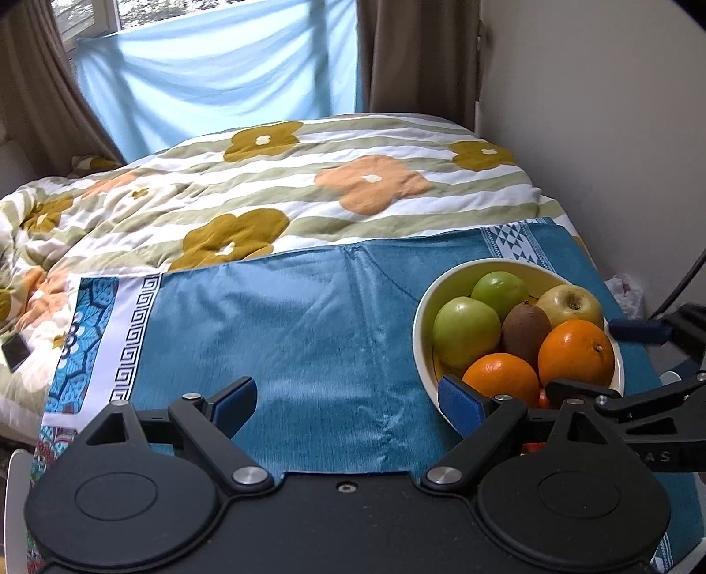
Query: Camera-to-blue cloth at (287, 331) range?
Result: About 301 mm
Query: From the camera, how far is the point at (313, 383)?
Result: About 267 mm
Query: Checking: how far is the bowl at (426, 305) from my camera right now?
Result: About 271 mm
